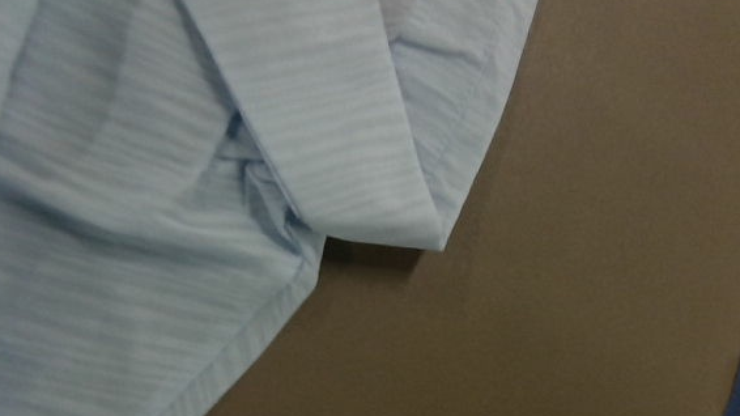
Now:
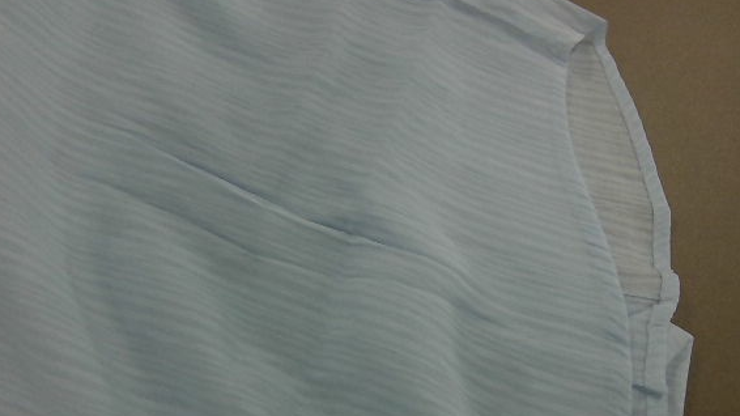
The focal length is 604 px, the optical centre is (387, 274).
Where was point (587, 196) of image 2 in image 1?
out of view
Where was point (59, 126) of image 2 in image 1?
out of view
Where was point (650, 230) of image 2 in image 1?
out of view
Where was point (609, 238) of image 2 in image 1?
out of view
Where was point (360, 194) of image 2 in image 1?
out of view
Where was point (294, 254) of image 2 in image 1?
out of view
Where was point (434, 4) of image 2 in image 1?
out of view
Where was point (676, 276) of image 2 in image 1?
out of view
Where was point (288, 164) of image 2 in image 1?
out of view
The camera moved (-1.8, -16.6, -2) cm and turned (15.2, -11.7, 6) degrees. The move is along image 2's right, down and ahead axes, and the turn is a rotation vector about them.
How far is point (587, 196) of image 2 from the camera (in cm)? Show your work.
In image 1: out of view, so can't triangulate
Estimated depth ≈ 28.9 cm
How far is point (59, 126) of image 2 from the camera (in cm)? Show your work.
In image 1: out of view, so can't triangulate
Estimated depth ≈ 28.7 cm
